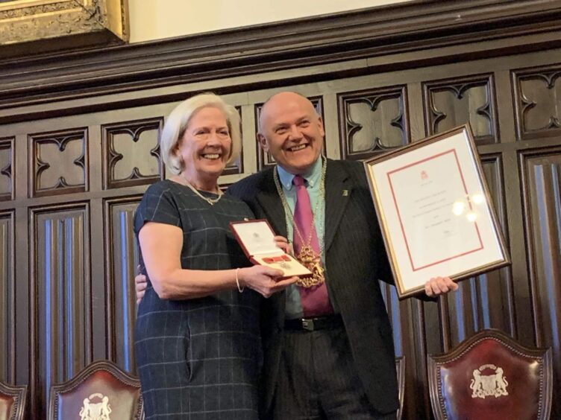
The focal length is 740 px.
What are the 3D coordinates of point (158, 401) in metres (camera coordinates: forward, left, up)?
(2.12, 0.35, -0.55)

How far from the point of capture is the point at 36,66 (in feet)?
13.6

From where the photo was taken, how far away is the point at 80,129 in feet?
13.9

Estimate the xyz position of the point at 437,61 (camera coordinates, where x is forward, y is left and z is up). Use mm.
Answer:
(3770, -805, 763)

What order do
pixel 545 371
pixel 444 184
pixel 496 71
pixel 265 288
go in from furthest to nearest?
pixel 496 71 → pixel 545 371 → pixel 444 184 → pixel 265 288

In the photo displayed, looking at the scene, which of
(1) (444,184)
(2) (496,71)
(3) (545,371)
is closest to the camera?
(1) (444,184)

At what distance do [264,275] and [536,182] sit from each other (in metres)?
2.10

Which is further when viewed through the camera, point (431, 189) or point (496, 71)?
point (496, 71)

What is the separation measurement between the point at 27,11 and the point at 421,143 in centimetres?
259

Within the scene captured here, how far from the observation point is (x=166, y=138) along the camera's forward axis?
2408mm

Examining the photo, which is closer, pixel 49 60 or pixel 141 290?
pixel 141 290

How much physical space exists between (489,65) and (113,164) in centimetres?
212

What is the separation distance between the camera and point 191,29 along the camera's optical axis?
4.02m

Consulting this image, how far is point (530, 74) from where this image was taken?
12.2 ft

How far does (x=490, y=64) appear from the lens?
3.74m

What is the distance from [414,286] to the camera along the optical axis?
91.6 inches

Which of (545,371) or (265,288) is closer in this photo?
(265,288)

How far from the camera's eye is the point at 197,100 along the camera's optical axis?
95.6 inches

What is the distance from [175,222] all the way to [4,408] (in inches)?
81.4

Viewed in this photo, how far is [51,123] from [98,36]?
0.64m

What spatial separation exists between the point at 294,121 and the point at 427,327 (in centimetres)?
155

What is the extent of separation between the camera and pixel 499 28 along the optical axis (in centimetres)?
365

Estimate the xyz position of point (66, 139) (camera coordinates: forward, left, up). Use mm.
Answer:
(4273, 1247, 410)
